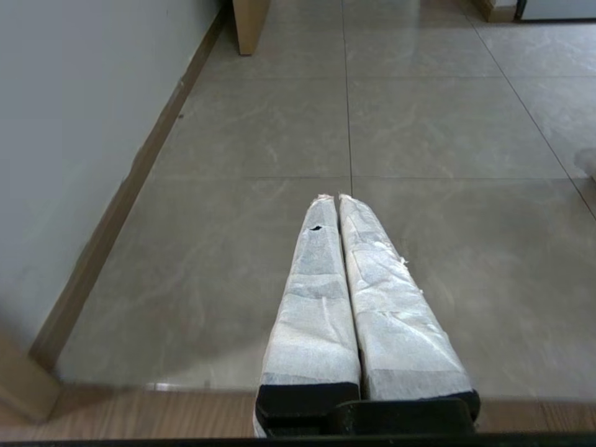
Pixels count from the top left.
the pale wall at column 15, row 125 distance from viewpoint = 0.70 m
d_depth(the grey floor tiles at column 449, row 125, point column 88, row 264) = 0.42 m
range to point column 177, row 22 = 1.45 m
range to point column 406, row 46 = 1.76 m
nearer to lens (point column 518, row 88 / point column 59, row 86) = point column 59, row 86
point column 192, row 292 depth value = 0.90 m
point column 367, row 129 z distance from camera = 1.32 m
